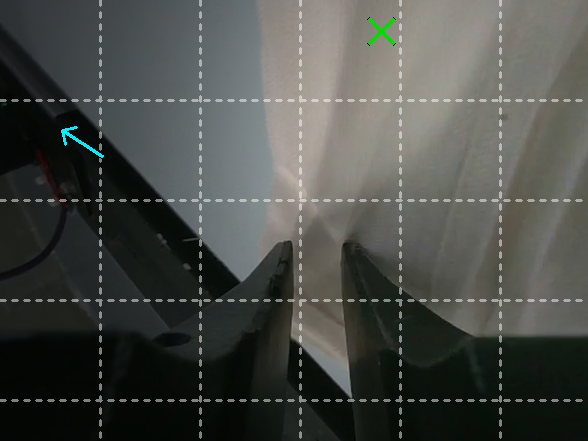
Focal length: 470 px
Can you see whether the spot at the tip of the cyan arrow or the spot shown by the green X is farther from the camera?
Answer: The spot at the tip of the cyan arrow
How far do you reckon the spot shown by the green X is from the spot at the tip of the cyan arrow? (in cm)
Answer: 32 cm
